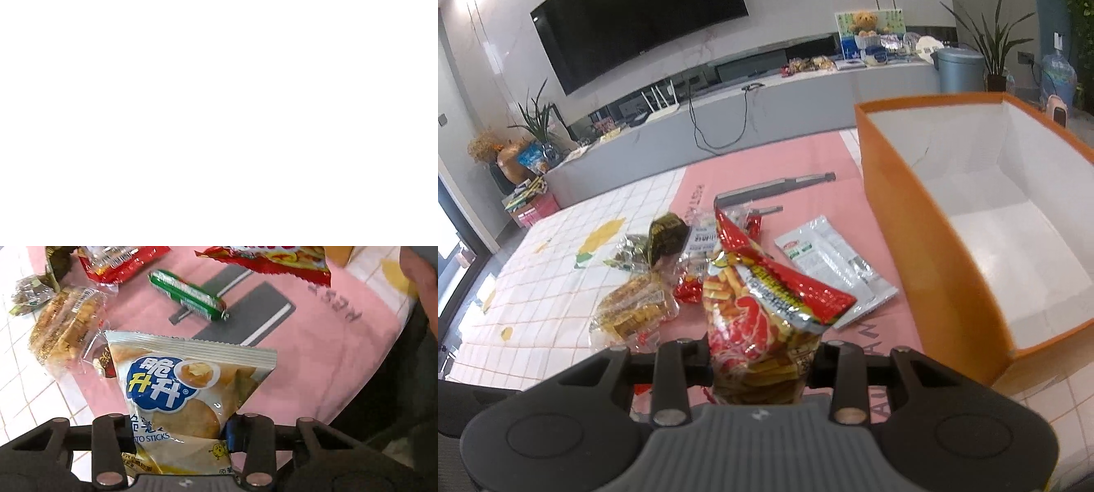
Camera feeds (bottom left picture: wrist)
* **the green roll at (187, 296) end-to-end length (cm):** 8.5
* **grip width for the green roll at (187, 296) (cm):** 2.2
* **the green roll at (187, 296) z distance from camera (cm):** 22.0
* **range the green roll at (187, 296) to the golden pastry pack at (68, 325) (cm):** 11.5
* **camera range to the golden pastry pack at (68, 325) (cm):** 22.2
